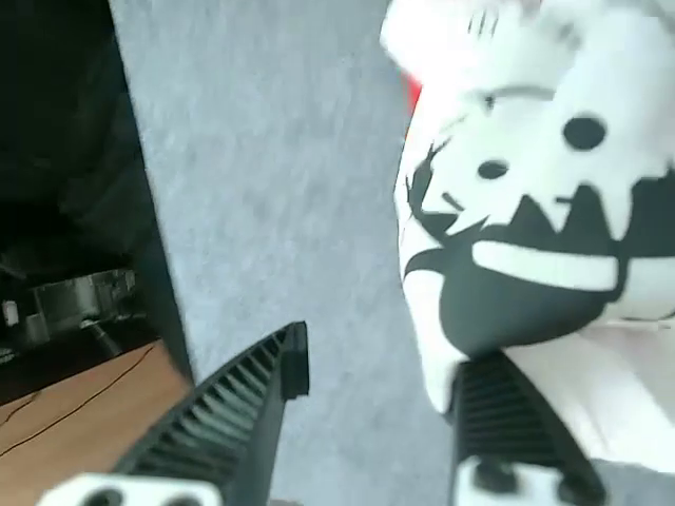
Between pixel <381, 44> and pixel <66, 34>, the one that lies farther from the camera is pixel <66, 34>.
Pixel <297, 455> sits 365 millimetres from the camera.
Compared with pixel <193, 323>, pixel <154, 346> is farther from the lens by 1087 millimetres.
The scene depth at pixel <247, 193> is 337 millimetres.
Between pixel <154, 346> and pixel <368, 264>, the distance is 1344 millimetres.
